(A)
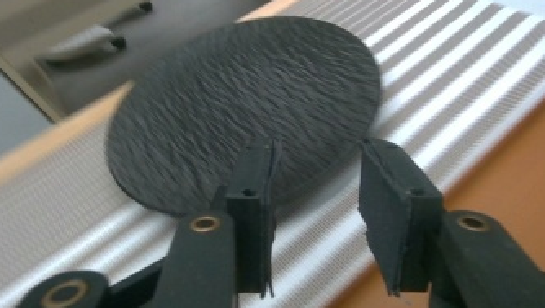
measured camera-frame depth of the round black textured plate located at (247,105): 275 mm
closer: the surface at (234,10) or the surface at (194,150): the surface at (194,150)
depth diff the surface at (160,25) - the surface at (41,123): 555 mm
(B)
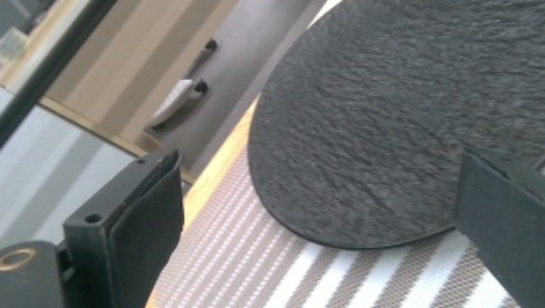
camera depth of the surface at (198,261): 279 mm
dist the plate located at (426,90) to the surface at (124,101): 1173 mm
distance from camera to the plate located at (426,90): 208 mm
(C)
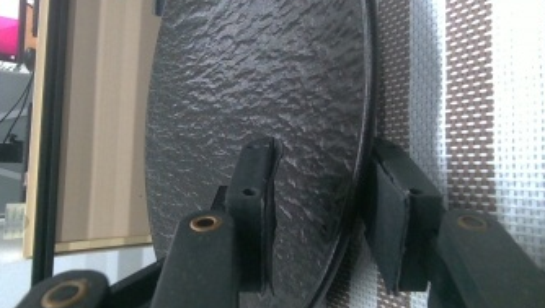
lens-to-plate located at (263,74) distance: 143 mm
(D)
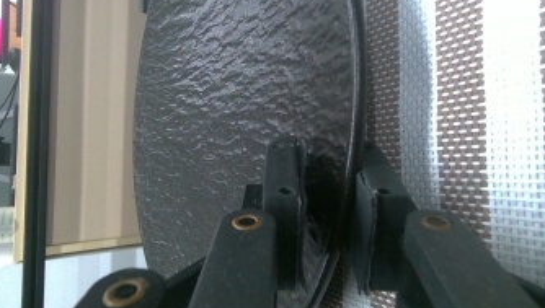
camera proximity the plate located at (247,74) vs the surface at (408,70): the surface at (408,70)
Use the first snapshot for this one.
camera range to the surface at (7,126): 1164 mm
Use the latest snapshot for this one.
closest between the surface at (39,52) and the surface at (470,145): the surface at (470,145)
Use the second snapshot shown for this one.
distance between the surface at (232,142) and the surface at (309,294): 194 mm
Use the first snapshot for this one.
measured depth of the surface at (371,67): 251 mm
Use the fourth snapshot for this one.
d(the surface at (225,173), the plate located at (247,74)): 48 mm
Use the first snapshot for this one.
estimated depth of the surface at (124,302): 65 mm
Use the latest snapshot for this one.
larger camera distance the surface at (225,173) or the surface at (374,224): the surface at (225,173)
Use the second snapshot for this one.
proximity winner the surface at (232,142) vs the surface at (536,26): the surface at (536,26)
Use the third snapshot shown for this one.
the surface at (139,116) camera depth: 1235 mm
